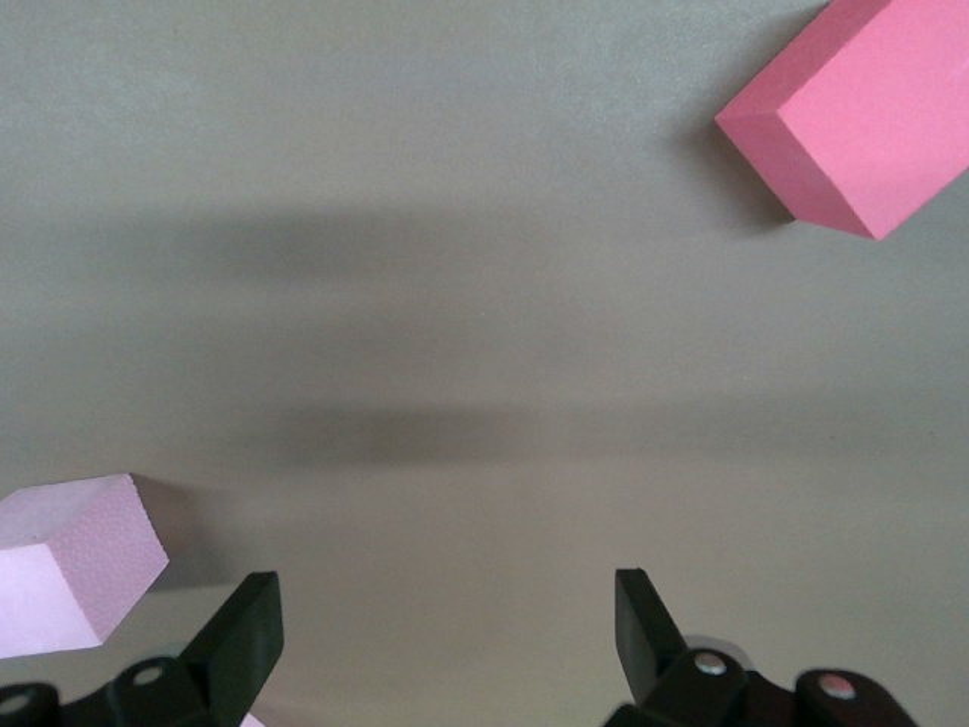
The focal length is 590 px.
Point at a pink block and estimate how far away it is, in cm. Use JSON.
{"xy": [82, 553], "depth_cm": 26.7}
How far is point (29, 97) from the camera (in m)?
0.242
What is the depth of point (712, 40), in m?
0.226
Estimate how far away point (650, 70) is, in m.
0.231
